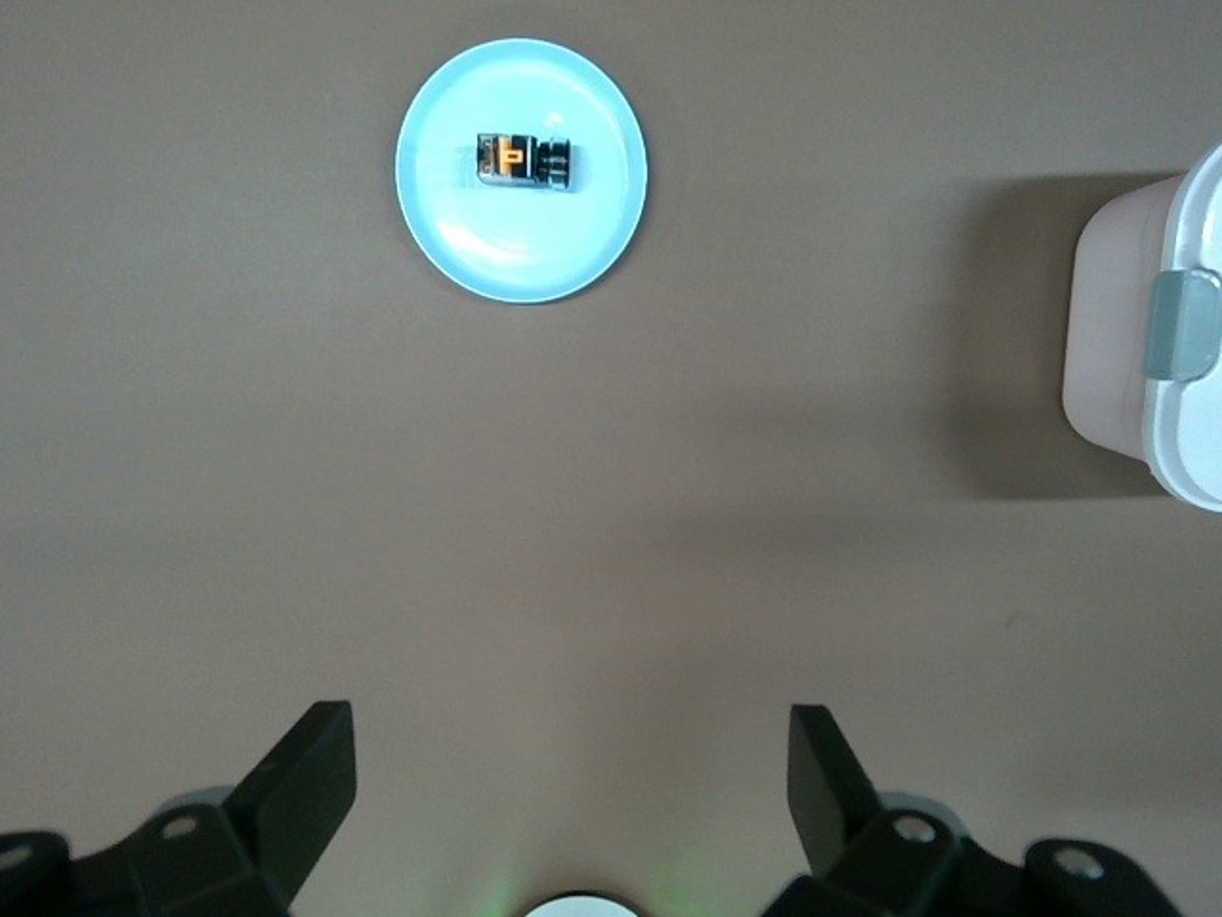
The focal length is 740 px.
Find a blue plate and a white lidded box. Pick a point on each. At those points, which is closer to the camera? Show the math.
Blue plate: pixel (516, 237), depth: about 56.8 cm
White lidded box: pixel (1165, 344), depth: about 44.6 cm
Depths: 44.6 < 56.8
Answer: white lidded box
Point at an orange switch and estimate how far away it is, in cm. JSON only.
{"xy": [524, 159], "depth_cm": 52.3}
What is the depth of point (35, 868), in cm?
9.6
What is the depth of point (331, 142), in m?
0.55
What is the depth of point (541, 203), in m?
0.56
